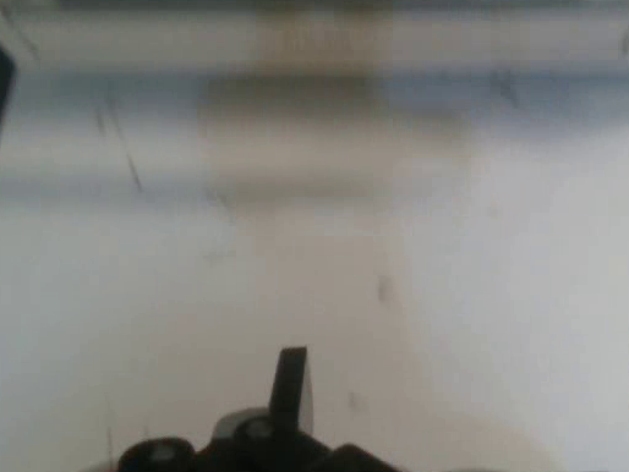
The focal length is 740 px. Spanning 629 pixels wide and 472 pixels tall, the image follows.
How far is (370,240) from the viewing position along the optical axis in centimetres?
49.2

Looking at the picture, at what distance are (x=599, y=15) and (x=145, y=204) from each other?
322 millimetres

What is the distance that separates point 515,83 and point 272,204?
0.631ft

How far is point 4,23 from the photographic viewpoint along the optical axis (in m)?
0.497

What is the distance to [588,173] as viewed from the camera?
494 mm

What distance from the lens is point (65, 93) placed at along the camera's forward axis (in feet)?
1.805

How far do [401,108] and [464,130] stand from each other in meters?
0.047

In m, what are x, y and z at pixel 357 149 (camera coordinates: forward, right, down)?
(0.515, 0.030, -0.060)

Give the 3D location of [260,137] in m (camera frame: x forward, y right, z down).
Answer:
(0.525, -0.039, -0.070)

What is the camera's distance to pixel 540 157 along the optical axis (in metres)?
0.501

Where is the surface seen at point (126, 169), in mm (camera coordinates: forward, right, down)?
(527, -132, -47)

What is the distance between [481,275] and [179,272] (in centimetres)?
19.9

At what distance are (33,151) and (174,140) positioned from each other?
101 millimetres

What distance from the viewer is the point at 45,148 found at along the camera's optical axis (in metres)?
0.538

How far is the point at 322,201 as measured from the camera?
0.505m

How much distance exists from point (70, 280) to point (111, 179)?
0.251 ft

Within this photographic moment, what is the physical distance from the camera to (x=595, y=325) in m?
0.459

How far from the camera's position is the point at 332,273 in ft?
1.597
